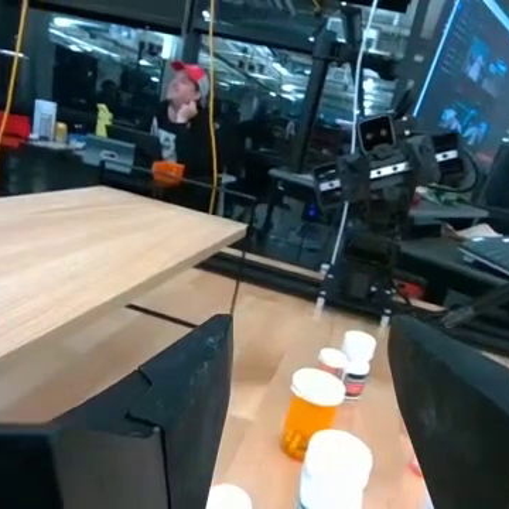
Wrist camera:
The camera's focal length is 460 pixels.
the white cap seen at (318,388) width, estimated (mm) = 47
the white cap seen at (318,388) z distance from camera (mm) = 386
